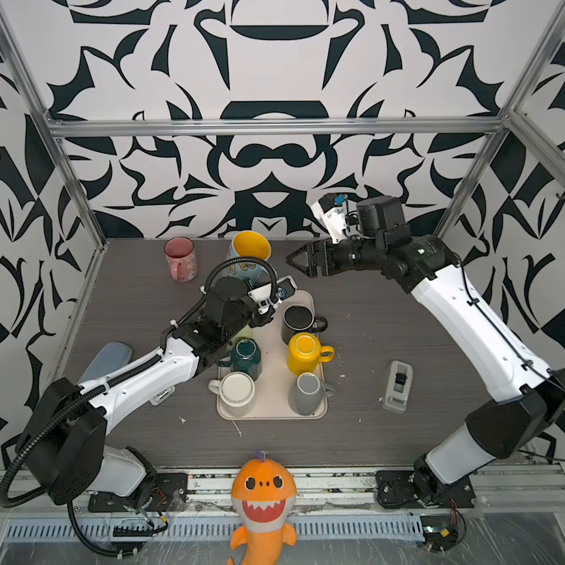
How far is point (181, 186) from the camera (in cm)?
112.0
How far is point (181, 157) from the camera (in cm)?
104.3
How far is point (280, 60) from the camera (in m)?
0.842
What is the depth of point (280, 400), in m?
0.881
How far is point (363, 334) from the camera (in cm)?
100.6
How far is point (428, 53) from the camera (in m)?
0.836
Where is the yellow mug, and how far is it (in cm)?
(306, 353), 85.9 cm
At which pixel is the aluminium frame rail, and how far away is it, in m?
(54, 127), 0.943 m
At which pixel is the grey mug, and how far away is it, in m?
(305, 394), 0.791 m
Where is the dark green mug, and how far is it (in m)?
(245, 356), 0.838 m
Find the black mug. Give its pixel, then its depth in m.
(298, 319), 0.924 m
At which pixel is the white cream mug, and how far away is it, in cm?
(235, 390), 81.9 cm
